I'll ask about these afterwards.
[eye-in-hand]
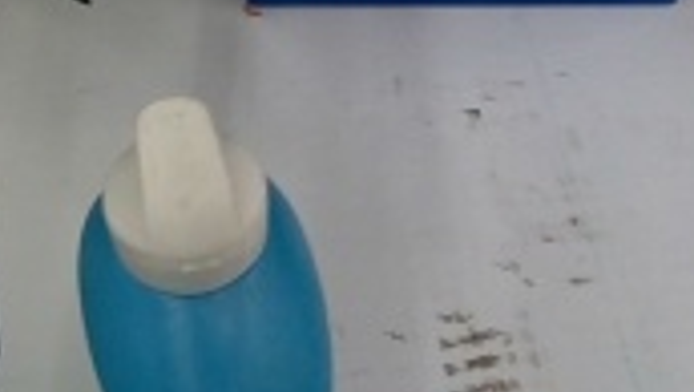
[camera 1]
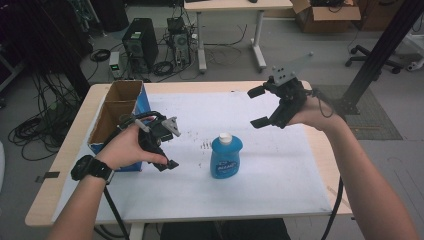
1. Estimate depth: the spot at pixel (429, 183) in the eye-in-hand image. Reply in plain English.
41.4 centimetres, roughly.
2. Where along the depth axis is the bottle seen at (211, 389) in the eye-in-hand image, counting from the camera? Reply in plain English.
About 18.0 centimetres from the camera.
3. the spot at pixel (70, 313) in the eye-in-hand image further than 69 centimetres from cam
no
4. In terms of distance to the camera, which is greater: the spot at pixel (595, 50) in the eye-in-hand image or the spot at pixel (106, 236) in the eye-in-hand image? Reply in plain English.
The spot at pixel (595, 50) in the eye-in-hand image.
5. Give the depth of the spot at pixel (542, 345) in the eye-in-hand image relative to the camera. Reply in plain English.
It's about 36.8 centimetres away.
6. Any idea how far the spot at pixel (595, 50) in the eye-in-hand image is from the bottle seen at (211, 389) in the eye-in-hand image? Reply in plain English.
Just about 35.6 centimetres.
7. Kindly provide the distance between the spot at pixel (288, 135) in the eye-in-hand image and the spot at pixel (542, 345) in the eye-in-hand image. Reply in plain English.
That's roughly 15.4 centimetres.
